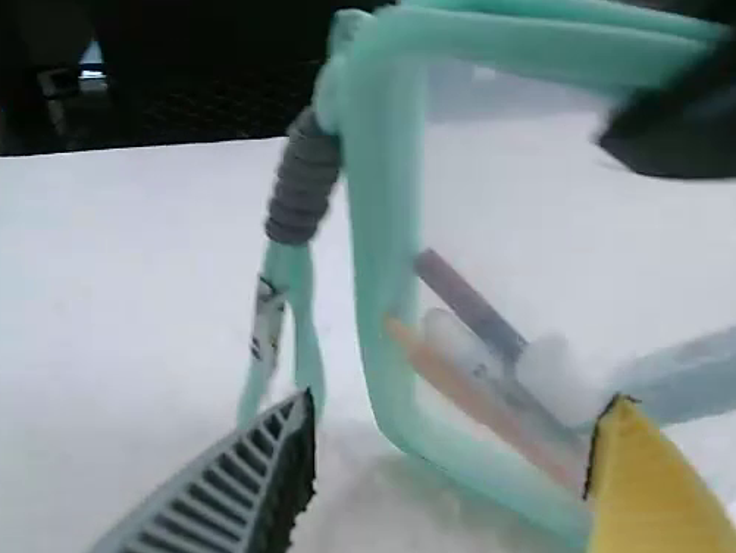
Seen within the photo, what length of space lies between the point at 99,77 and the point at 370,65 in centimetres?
65.2

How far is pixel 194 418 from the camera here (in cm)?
30.5

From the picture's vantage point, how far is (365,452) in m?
0.298

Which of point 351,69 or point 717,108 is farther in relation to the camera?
point 351,69

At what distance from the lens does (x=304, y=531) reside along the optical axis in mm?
268

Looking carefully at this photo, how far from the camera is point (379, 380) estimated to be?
0.786 ft

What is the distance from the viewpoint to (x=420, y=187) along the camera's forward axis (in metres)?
0.176

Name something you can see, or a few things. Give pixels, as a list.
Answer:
- pull cord (306,186)

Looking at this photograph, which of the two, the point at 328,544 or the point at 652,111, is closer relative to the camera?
the point at 652,111

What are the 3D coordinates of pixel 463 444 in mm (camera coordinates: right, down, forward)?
(36, 64, 253)

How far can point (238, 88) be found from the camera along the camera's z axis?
2.357 ft

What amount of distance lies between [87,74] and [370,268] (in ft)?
2.082

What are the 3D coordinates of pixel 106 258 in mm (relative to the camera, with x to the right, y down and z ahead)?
(-151, -11, 382)

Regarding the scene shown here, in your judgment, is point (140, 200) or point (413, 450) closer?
point (413, 450)

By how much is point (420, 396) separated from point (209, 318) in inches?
5.90

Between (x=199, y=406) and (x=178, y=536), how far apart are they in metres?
0.231

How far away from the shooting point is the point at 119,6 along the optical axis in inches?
24.88

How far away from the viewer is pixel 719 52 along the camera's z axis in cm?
11.1
